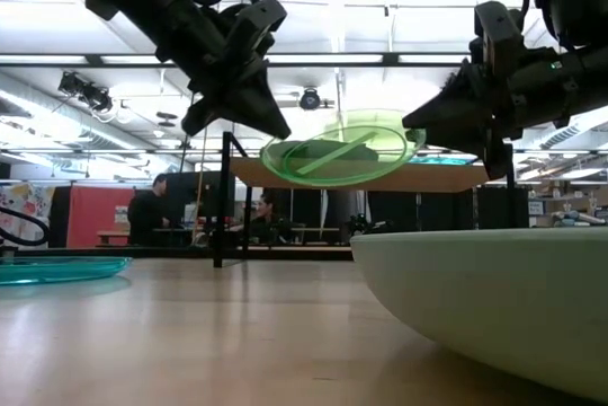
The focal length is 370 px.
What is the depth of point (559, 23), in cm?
33.3
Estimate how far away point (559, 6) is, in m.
0.328
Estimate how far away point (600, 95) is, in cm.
31.2
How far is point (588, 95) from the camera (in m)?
0.313
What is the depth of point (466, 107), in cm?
32.0
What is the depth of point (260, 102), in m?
0.374
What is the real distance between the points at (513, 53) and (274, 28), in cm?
21.8
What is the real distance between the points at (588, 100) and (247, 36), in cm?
29.4
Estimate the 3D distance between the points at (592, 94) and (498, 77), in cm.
9.8
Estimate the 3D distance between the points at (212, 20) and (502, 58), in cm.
27.4
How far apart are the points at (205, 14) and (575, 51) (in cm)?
34.3
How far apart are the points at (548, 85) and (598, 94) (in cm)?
4.2
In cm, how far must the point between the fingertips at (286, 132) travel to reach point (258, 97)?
4.6
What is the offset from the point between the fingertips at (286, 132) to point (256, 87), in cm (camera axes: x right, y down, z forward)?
-2.8, -4.2, -2.1
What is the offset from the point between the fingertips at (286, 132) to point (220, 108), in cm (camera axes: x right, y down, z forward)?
-6.4, -2.0, -2.4
